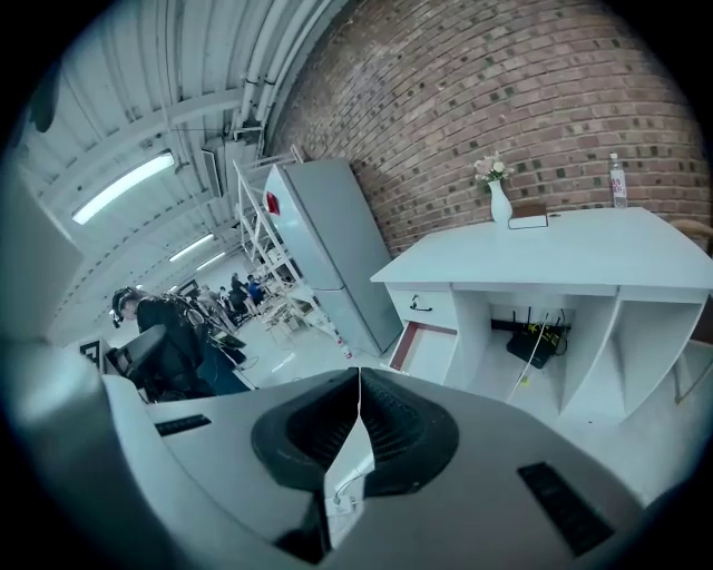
- closer to camera: the vase at (498, 200) or the spot at pixel (361, 158)?
= vase at (498, 200)
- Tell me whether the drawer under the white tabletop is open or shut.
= The drawer is pulled open.
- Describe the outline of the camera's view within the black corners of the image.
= Roughly circular
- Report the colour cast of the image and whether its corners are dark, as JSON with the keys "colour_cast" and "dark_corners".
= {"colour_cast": "cool blue-green", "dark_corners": true}
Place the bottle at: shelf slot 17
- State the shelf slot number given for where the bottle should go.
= The bottle should go in shelf slot 17.
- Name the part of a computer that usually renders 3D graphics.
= The graphics card (GPU)
